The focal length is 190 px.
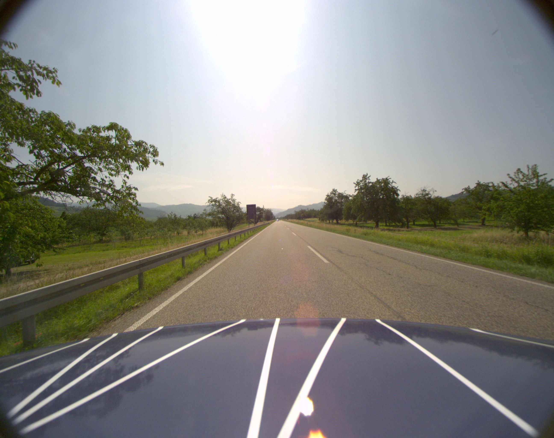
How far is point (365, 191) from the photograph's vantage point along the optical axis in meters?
39.3

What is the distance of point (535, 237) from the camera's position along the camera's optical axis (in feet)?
54.9

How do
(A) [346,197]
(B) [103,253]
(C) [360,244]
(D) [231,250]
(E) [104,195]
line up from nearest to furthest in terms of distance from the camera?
(E) [104,195], (D) [231,250], (C) [360,244], (B) [103,253], (A) [346,197]

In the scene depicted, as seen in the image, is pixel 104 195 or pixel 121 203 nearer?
pixel 104 195

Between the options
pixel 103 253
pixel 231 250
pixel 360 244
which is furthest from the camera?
pixel 103 253

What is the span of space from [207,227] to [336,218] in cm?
4044

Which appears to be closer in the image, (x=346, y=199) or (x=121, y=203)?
(x=121, y=203)

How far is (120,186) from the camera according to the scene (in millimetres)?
7701

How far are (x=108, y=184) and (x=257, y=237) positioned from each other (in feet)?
38.1

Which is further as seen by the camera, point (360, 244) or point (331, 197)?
point (331, 197)

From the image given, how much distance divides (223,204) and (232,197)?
345 cm

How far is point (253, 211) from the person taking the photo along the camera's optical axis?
34.8 m

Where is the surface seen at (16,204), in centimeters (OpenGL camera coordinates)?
(-537, 34, -399)

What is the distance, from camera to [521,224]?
18458 mm

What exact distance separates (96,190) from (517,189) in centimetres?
3118

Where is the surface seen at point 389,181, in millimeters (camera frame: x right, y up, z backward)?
(23250, 8203, -40758)

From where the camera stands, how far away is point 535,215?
1642 centimetres

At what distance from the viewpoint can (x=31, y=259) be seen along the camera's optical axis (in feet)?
20.6

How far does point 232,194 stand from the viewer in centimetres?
3223

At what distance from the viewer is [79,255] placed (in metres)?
26.1

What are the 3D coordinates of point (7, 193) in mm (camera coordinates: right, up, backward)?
(-5297, 548, -3812)

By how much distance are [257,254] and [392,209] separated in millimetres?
36226

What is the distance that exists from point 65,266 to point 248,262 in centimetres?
1978
